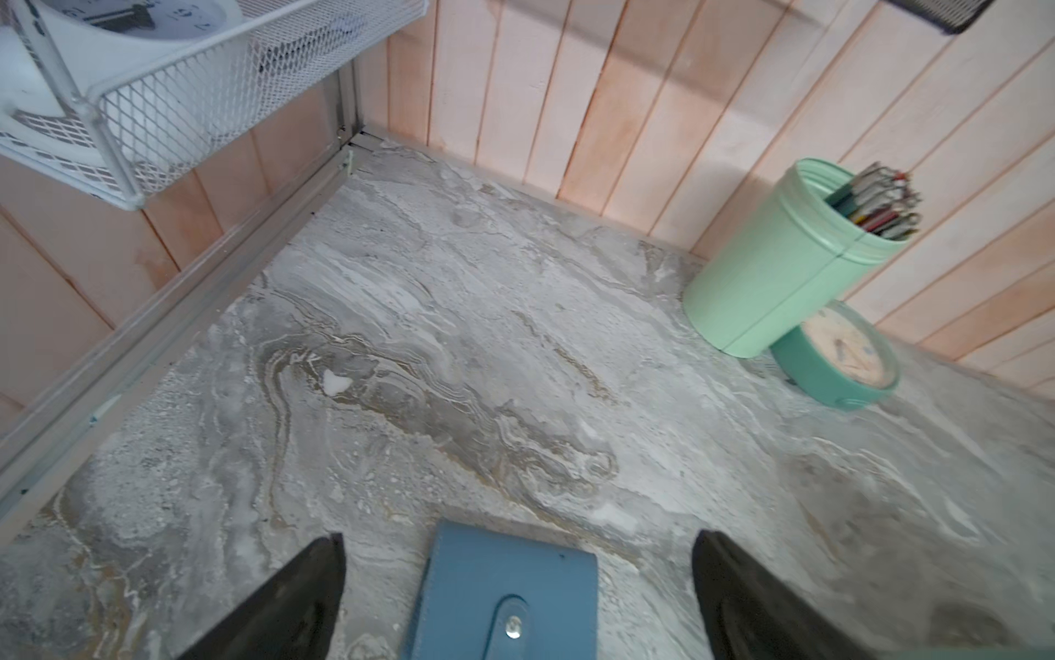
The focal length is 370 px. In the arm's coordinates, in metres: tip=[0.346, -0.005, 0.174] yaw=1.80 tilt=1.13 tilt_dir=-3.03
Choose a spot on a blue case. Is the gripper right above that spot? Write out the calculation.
Blue case: at (503, 589)
Spot straight below the gripper: (453, 595)
Gap right in the picture ≈ 0.030 m
Gap up in the picture ≈ 0.003 m
Picture right, in the arm's axes = (cos(yaw), sin(yaw)) = (cos(1.80), sin(1.80)) = (-0.227, 0.974)
Picture up, in the arm's axes = (-sin(yaw), cos(yaw)) = (-0.974, -0.227)
Move = gap right × picture right + gap up × picture up = 0.030 × (-0.227, 0.974) + 0.003 × (-0.974, -0.227) = (-0.010, 0.029) m
Goal = tip + move = (0.346, -0.005) + (-0.010, 0.029) = (0.336, 0.024) m
Distance to move = √((-0.010)² + 0.029²) = 0.031 m
Lined up (within 0.02 m)? 0.031 ≥ 0.02, so no
